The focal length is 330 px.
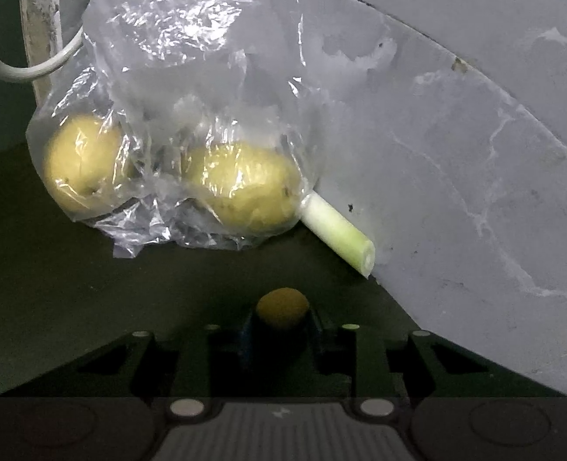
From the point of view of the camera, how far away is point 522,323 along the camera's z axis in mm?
135

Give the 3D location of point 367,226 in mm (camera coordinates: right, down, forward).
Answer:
(53, -3, 199)

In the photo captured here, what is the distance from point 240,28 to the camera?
0.377 ft

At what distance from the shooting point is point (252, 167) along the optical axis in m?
0.168

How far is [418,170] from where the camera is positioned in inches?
6.10

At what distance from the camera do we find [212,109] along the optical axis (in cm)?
14.8

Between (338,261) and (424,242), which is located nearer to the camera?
(424,242)

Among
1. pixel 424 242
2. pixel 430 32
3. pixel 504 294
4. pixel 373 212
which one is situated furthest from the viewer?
pixel 373 212

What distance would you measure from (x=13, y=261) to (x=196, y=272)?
12.3 centimetres

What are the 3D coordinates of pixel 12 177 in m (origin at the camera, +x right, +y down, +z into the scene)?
(-0.208, -0.042, 0.182)

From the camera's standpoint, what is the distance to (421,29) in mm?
116

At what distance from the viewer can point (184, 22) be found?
0.349 feet

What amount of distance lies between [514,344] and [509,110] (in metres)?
0.127

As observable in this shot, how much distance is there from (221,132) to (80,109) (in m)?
0.080

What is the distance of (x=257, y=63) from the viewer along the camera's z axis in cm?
13.4

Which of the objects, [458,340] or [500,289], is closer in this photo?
[500,289]

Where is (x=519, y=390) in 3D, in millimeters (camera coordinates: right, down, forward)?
(54, 37, 53)

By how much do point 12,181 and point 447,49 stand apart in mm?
288

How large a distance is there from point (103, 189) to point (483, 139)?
0.617 feet

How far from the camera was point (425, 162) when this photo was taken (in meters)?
0.150

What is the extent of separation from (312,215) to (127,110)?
0.126 m

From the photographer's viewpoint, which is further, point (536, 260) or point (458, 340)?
point (458, 340)

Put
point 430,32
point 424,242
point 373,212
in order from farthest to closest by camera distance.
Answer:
1. point 373,212
2. point 424,242
3. point 430,32
